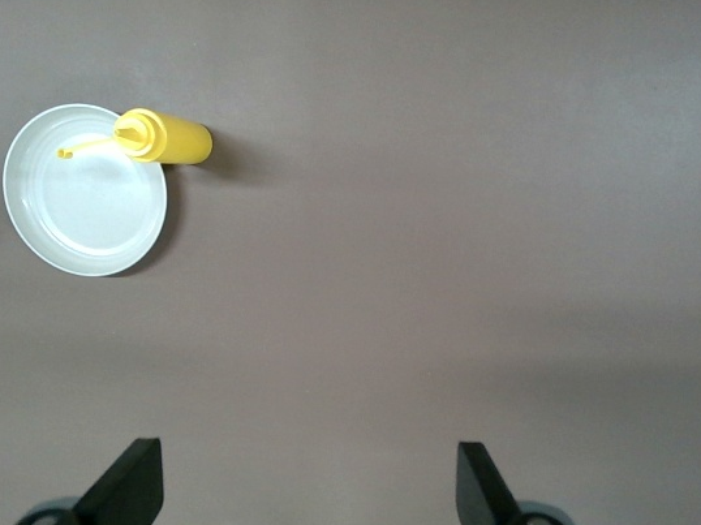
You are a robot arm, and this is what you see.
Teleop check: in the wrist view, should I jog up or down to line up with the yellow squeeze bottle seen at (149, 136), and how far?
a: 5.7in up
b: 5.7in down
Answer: a
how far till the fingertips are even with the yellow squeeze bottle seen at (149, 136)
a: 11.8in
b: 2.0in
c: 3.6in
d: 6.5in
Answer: a
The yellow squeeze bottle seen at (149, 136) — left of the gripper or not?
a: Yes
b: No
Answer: a
